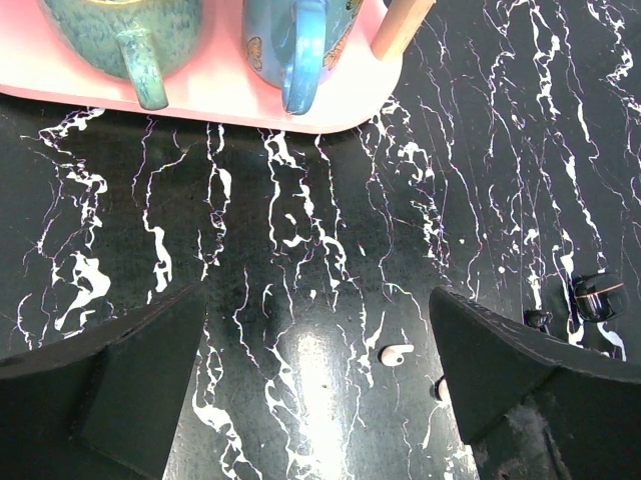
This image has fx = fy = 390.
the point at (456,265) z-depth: 36.8 cm
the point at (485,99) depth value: 42.0 cm
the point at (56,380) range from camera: 6.6 cm
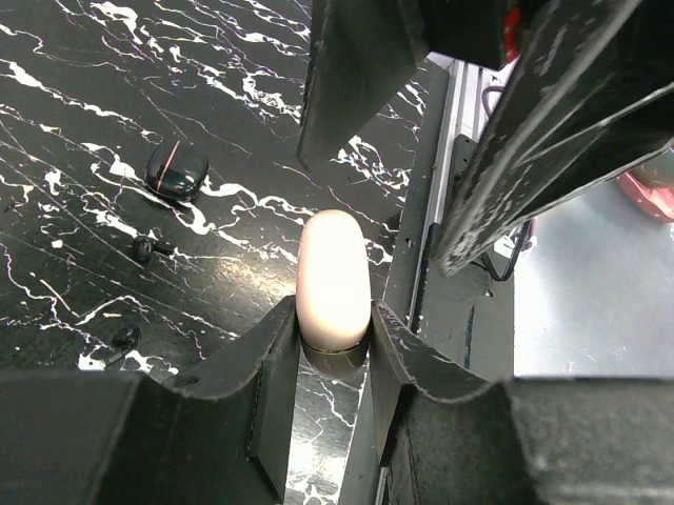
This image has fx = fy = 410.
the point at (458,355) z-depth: 39.9 cm
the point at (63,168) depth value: 31.3 cm
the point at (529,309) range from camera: 47.3 cm
